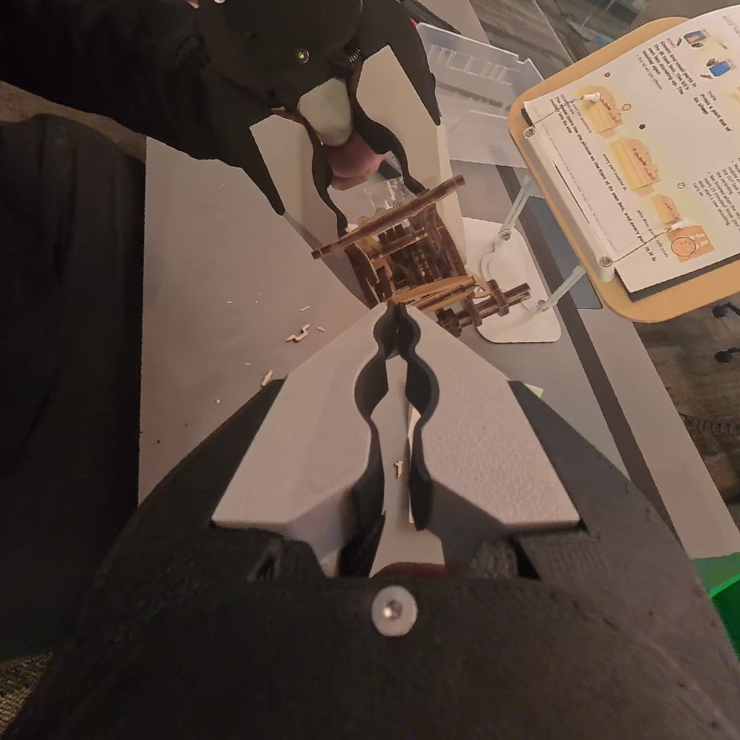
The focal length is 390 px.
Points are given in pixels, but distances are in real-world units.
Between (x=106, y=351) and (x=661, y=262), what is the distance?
1.782 feet

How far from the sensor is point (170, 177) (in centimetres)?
44.5

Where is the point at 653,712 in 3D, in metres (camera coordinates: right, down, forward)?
(0.031, 0.037, 0.042)

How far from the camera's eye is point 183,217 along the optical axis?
1.416 feet

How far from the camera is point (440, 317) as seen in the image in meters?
0.17

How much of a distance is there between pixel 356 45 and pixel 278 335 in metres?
0.29

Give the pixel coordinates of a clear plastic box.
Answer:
(476,82)

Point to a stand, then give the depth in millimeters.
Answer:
(650, 308), 380 millimeters

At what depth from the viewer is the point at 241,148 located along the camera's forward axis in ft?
0.58

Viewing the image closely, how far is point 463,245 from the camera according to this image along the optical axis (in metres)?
0.18

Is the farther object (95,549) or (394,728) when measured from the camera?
(95,549)

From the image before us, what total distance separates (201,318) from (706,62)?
0.62 m

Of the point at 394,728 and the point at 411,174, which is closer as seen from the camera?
the point at 394,728

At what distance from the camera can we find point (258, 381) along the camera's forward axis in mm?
392

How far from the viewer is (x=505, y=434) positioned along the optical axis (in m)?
0.08

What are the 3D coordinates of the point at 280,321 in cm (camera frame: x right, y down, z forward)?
(-9.5, -5.5, 42.5)

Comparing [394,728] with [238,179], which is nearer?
[394,728]

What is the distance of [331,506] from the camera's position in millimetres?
69

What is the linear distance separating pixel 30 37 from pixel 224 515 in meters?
0.38
